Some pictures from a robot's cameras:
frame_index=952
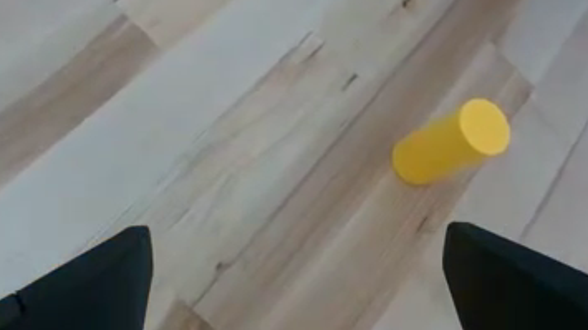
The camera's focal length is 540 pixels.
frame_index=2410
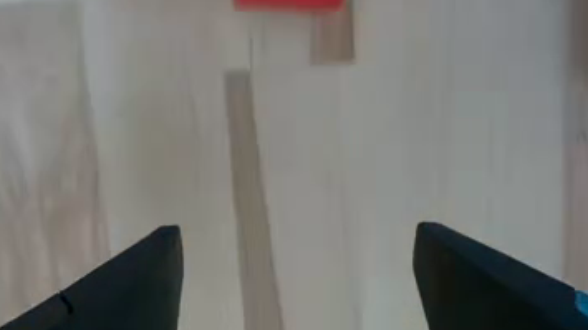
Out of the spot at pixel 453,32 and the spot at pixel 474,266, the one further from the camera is the spot at pixel 453,32.
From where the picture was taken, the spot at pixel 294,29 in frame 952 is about 313 millimetres away.
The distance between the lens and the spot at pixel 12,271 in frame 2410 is 176 millimetres.
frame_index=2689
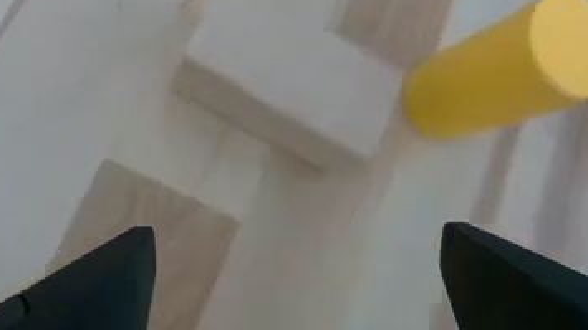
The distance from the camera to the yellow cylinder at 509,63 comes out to 148 millimetres.
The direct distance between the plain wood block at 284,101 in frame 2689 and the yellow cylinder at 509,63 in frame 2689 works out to 61 millimetres.
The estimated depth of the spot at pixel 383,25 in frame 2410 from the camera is 180 millimetres.
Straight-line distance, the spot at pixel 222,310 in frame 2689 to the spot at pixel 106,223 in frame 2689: 44 millimetres.
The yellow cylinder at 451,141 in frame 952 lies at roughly 268 millimetres from the camera.
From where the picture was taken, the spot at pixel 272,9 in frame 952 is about 312 millimetres away.
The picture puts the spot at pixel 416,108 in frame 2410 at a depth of 188 millimetres.
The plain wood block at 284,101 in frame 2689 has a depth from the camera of 149 millimetres.
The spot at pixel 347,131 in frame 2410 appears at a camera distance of 186 millimetres.
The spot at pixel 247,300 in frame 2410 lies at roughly 192 millimetres from the camera.
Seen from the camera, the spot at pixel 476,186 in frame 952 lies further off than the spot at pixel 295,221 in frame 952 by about 52 millimetres.
